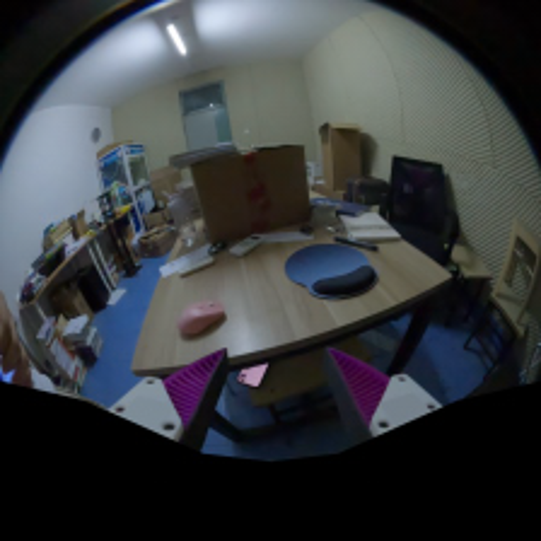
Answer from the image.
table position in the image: column 291, row 327
